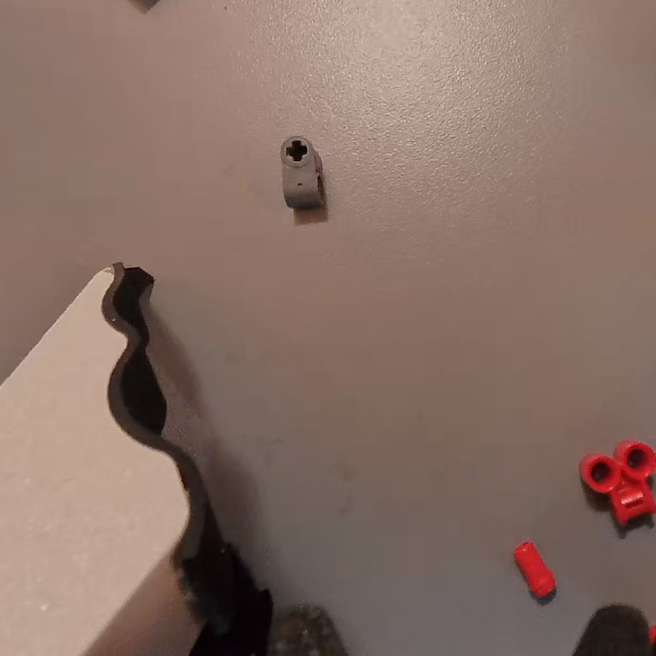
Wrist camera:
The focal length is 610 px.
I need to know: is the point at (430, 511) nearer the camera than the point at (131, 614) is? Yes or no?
No

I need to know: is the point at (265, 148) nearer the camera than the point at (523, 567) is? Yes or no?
No

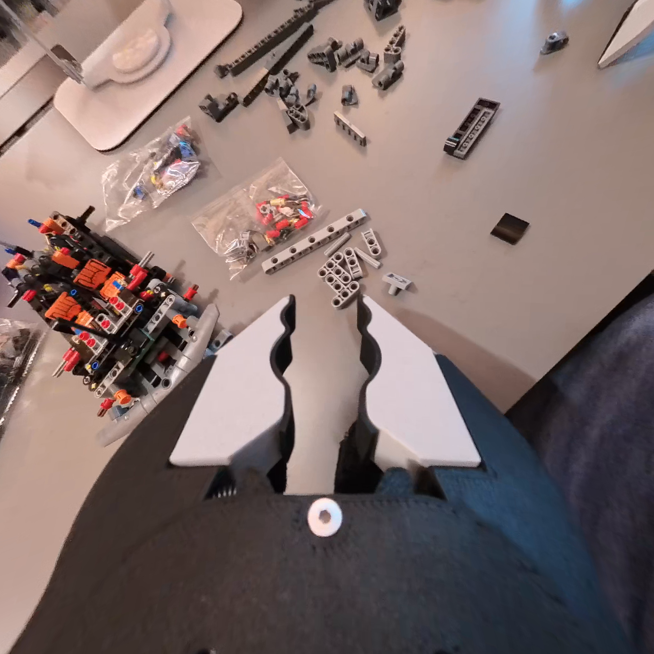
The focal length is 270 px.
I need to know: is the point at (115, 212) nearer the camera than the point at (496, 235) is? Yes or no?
No

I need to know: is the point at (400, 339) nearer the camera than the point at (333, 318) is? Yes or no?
Yes

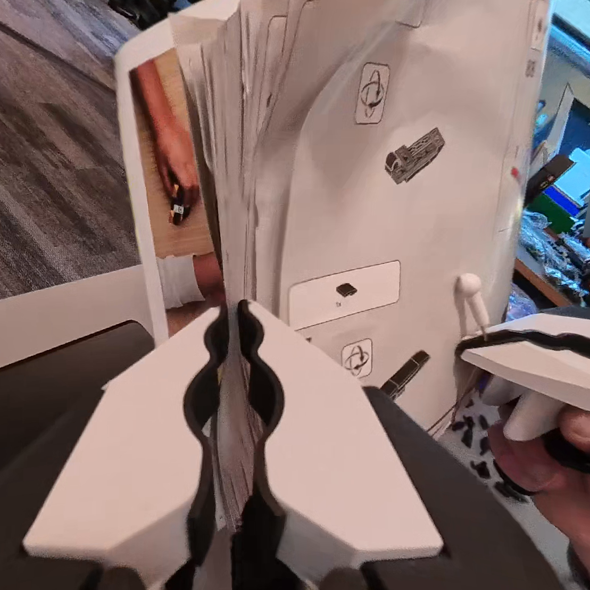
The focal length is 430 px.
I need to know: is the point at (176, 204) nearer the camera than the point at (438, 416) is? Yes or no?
Yes

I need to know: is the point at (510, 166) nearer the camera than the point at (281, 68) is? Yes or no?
No

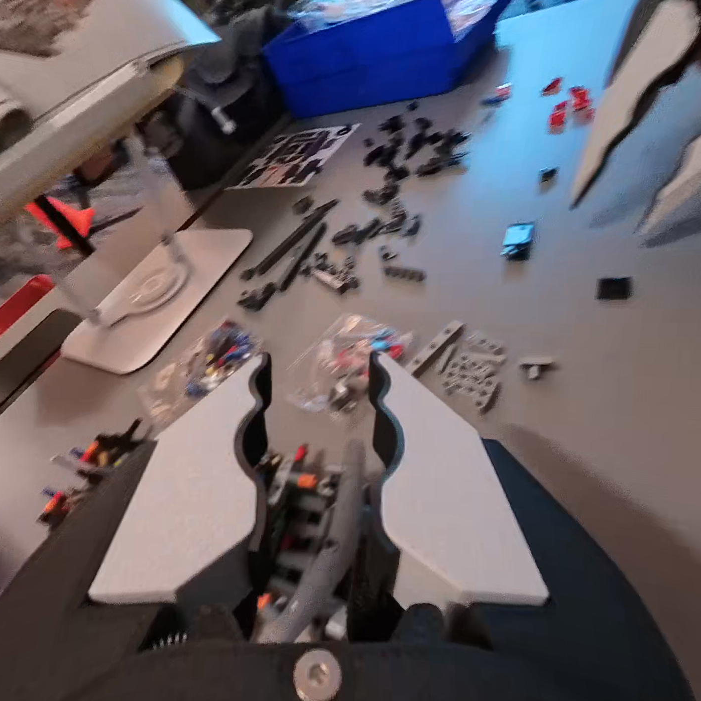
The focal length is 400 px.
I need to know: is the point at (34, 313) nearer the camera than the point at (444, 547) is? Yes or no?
No

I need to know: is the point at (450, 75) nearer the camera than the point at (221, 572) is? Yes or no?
No

